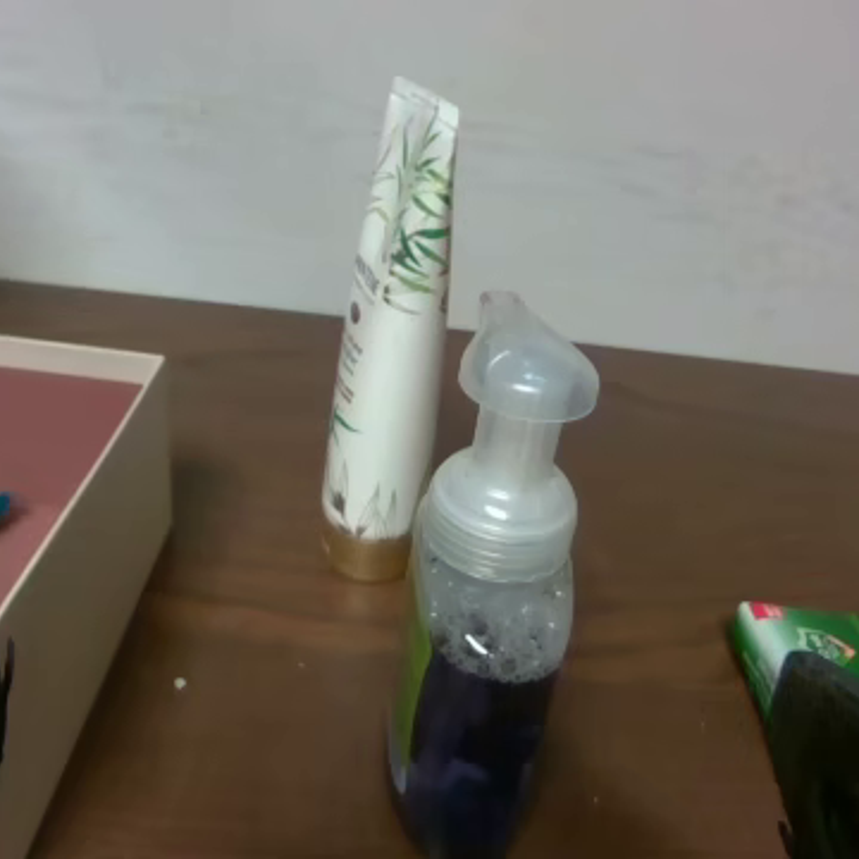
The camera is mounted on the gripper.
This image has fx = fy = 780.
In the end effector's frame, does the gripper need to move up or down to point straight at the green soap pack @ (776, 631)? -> Down.
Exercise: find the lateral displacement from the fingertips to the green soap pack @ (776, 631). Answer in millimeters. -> Right 162 millimetres.
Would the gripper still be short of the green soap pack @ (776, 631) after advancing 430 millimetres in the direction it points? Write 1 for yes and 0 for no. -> 0
